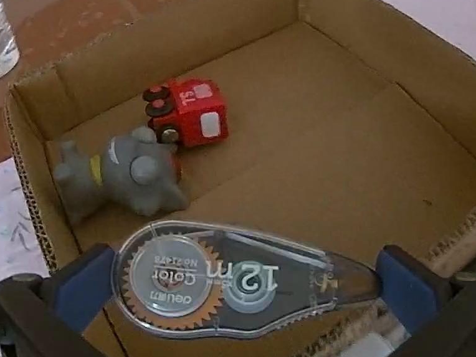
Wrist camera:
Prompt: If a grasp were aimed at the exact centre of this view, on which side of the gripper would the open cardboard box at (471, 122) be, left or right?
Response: Right.

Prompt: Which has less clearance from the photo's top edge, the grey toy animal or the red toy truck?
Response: The red toy truck.

